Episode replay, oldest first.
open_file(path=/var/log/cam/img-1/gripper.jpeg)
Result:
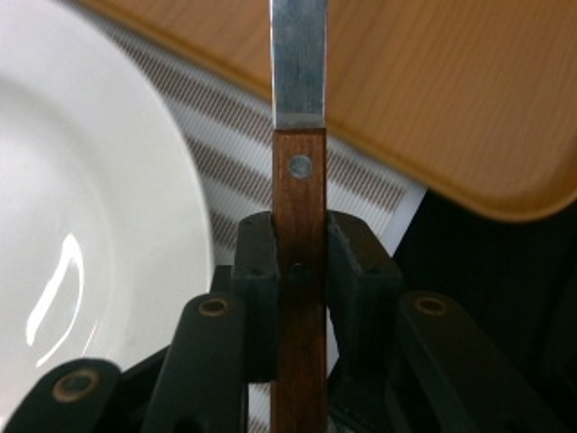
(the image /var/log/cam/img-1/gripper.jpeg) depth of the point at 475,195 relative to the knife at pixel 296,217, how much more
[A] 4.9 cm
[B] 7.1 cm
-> B
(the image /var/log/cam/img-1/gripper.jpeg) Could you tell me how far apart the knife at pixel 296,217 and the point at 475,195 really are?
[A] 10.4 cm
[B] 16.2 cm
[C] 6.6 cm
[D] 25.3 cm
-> A
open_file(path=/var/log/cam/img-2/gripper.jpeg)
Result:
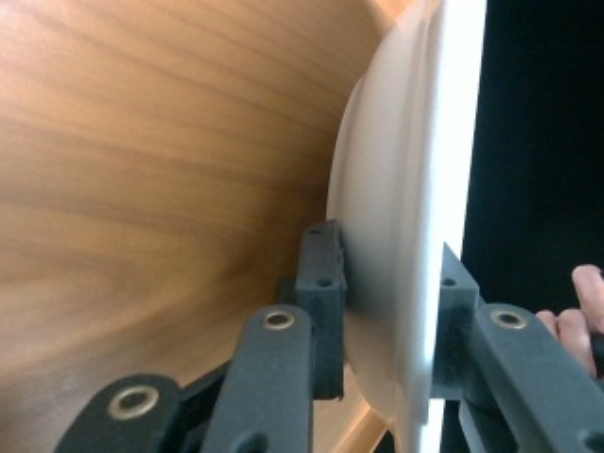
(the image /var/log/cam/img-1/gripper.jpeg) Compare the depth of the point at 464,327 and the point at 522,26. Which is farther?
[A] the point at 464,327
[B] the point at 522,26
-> B
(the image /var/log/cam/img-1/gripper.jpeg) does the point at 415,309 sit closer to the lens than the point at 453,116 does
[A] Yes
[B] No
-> A
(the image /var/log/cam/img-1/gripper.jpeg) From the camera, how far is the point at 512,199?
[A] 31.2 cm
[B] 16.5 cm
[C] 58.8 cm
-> B
